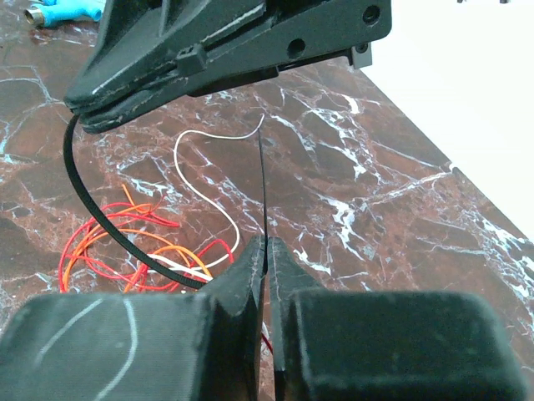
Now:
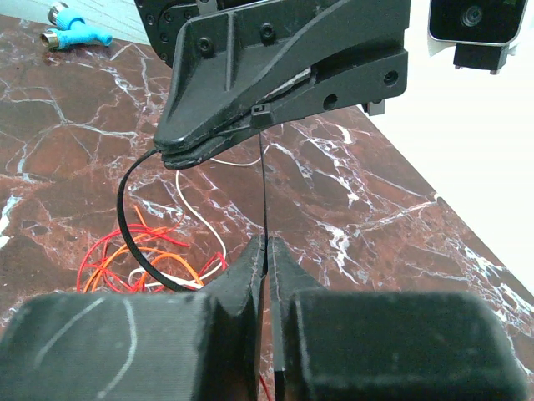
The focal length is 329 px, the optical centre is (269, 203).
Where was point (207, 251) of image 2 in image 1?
[199, 229]
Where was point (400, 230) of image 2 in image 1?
[411, 202]
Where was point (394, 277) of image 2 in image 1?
[403, 253]
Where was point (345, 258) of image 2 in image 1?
[350, 233]
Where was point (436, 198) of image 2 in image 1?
[452, 168]
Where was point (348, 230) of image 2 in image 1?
[353, 204]
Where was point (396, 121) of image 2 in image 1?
[408, 88]
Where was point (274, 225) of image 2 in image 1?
[272, 200]
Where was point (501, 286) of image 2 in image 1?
[523, 259]
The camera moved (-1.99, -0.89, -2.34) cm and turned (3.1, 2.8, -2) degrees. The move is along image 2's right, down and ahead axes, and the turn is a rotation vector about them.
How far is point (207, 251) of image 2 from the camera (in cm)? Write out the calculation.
Match in image 1: (199, 229)
Lens distortion: small
With the camera's turn undone = (199, 229) rotated by (-3.1, -2.8, 2) degrees = (180, 245)
Disparity in x = 180 − 207 = -27 px
Pixels from centre = 180 − 269 = -89 px
Depth = (focal length × move right − pixels from centre × move ahead) ÷ disparity = (329 × (-1.99) − (-89) × (-2.34)) ÷ (-27) = (-654.71 − 208.26) ÷ (-27) = -862.97 ÷ (-27) = 32.0 cm
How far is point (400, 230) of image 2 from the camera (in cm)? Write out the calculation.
Match in image 1: (411, 202)
Lens distortion: small
With the camera's turn undone = (411, 202) rotated by (-3.1, -2.8, 2) degrees = (392, 224)
Disparity in x = 392 − 400 = -8 px, too small to triangulate
Depth by eye ≈ 47.4 cm
